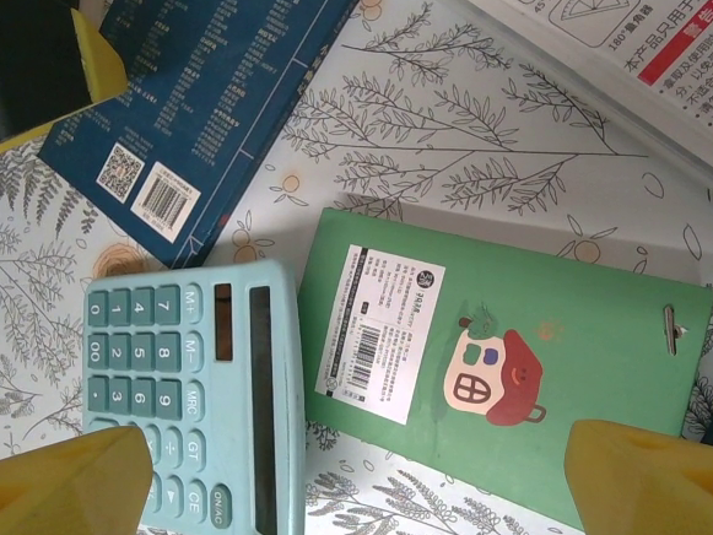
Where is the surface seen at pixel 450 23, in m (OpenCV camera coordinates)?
(0.041, -0.106, 0.207)

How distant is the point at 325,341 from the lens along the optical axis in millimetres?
201

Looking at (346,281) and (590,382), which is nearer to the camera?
(590,382)

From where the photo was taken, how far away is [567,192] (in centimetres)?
18.8

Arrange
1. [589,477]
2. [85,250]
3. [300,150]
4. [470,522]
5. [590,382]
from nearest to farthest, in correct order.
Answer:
[589,477] → [590,382] → [470,522] → [300,150] → [85,250]

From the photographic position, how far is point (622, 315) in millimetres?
163

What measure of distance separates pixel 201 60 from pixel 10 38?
0.090m

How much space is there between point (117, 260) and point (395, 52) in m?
0.182

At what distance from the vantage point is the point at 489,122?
7.86 inches

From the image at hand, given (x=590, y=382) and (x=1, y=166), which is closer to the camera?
(x=590, y=382)

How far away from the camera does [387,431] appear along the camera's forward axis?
191 mm

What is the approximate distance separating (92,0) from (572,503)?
0.336 m

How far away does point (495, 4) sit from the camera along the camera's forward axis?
0.657 ft

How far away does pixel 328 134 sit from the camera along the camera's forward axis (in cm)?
22.4

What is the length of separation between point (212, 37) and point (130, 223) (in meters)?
0.104

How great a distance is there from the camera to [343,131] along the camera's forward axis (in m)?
0.221

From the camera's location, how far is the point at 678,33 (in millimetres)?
170

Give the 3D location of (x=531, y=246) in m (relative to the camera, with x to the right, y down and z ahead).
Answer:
(0.070, -0.009, 0.191)

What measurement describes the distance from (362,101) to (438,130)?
39mm

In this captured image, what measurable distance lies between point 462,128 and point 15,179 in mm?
273

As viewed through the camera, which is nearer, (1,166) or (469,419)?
(469,419)

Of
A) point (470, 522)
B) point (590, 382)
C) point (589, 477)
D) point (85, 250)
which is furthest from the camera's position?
point (85, 250)

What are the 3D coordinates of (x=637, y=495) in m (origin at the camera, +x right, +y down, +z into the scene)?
(0.043, 0.035, 0.073)
